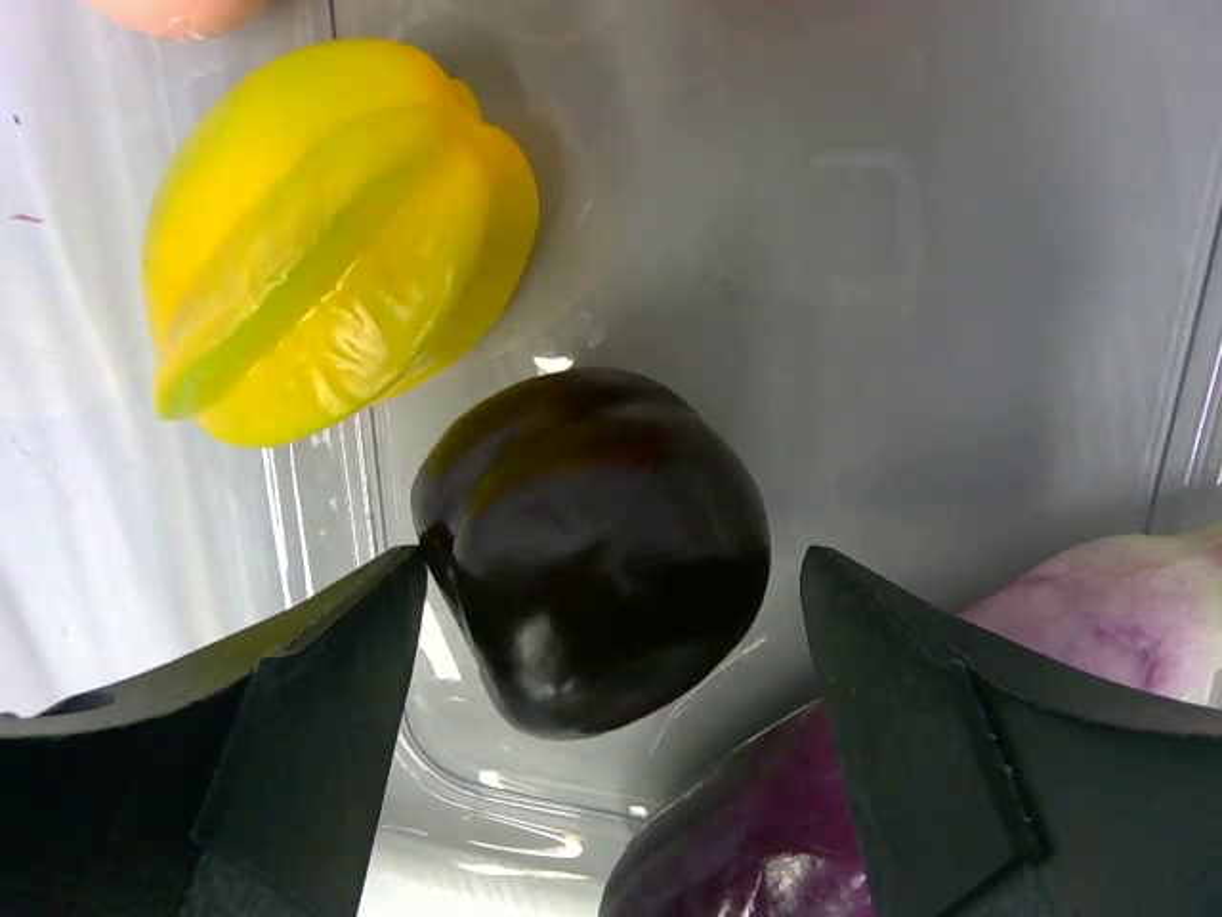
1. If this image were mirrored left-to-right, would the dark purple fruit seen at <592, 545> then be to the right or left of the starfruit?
Left
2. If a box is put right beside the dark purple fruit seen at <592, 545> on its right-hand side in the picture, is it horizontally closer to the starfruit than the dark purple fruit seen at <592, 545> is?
No
